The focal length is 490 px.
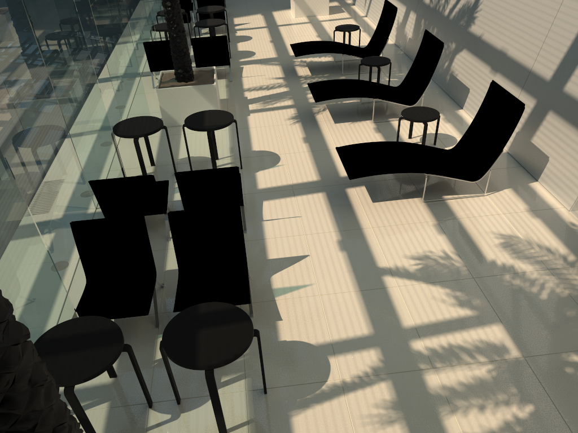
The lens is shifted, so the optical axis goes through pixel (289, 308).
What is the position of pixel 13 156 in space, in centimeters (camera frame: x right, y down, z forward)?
(-248, -136, 442)

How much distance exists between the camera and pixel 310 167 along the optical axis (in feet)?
23.8

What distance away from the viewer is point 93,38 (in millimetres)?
7459

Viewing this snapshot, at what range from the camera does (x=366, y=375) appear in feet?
14.0

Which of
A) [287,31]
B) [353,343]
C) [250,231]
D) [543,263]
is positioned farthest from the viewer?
[287,31]

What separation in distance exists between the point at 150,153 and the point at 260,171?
1.69 meters

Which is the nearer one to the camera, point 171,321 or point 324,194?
point 171,321

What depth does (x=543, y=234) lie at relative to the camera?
570cm

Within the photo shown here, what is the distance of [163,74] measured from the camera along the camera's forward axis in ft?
29.1

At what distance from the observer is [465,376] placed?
13.8 ft

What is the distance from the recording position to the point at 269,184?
691 centimetres

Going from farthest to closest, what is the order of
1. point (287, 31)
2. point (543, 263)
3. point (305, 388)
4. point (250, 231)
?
point (287, 31)
point (250, 231)
point (543, 263)
point (305, 388)

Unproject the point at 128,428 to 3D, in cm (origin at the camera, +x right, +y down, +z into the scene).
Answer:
(-130, 98, 399)

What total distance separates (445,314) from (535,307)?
90 centimetres

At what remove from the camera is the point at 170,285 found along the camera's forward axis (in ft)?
17.5

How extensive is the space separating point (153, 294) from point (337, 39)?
10292 mm

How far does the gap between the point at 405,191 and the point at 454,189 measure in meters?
0.64

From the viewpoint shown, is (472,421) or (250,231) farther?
(250,231)

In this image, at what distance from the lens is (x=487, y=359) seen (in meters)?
4.35

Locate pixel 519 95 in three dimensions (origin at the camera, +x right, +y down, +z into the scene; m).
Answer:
(3.32, -3.07, 7.09)

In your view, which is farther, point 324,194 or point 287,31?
point 287,31

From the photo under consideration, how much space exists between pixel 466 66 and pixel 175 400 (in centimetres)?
776

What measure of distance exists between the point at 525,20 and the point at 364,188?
11.3 ft
